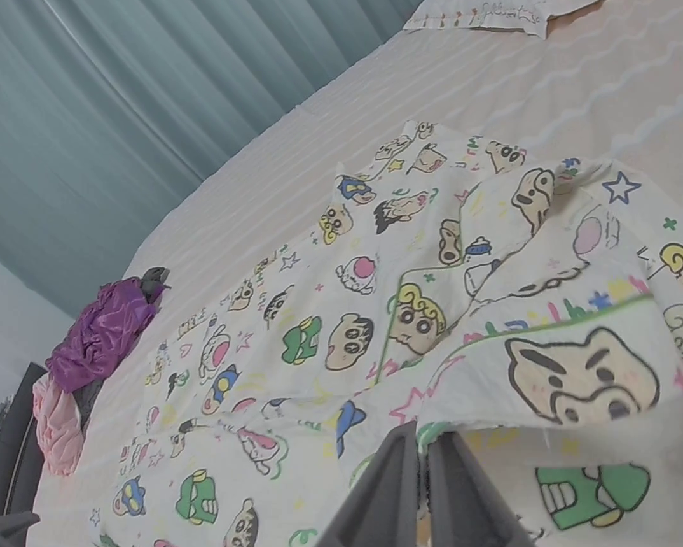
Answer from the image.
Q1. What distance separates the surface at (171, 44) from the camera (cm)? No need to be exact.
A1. It's roughly 126 cm from the lens.

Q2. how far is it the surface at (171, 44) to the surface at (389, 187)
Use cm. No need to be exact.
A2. approx 156 cm

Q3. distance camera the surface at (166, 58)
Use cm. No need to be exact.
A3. The surface at (166, 58) sits about 129 cm away.

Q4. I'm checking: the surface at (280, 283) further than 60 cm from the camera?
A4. no

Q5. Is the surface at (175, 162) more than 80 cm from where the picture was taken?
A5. yes

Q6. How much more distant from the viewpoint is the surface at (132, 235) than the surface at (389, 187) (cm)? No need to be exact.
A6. The surface at (132, 235) is 148 cm farther back.

